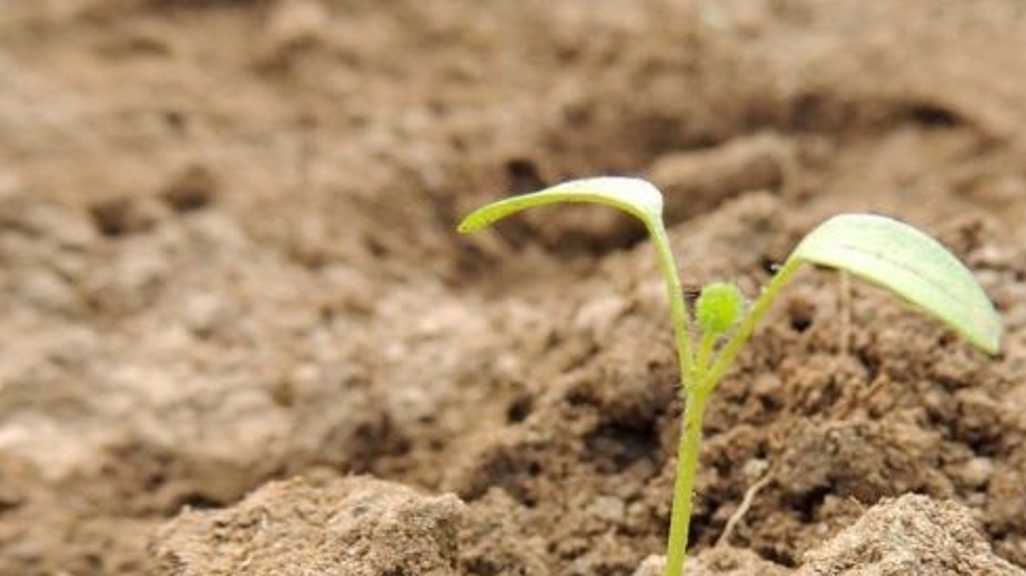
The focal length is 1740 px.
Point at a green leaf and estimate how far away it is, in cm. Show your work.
Position in the image: (905, 270)
Edges: (818, 225), (999, 326)
Apparent span = sqrt((999 - 818)^2 + (326 - 225)^2) = 207 px
True span ≈ 1.3 cm
Distance from the camera = focal length * true span / apparent span = 1740 * 1.3 / 207 = 10.9 cm
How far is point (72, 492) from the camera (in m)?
0.177
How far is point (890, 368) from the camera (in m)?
0.155
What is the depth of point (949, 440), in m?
0.151
